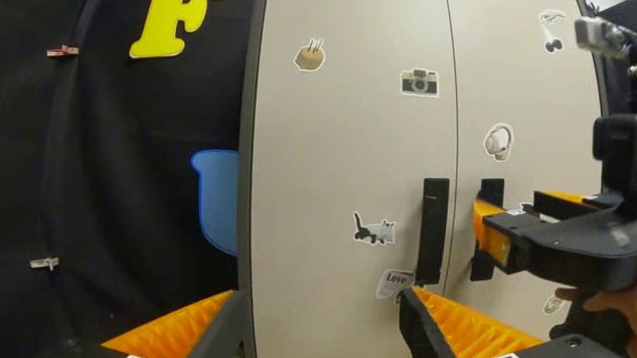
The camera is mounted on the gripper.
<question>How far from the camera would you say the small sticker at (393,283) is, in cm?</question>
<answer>38.7 centimetres from the camera.</answer>
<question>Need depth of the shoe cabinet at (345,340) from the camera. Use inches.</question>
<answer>Somewhere near 15.7 inches.</answer>
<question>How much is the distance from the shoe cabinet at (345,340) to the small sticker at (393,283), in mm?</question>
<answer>Approximately 120 millimetres.</answer>
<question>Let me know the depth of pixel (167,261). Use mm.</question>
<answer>Maybe 807 millimetres.</answer>
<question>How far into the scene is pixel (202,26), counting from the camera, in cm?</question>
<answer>75.4 centimetres from the camera.</answer>
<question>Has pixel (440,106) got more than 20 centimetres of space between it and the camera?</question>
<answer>yes</answer>
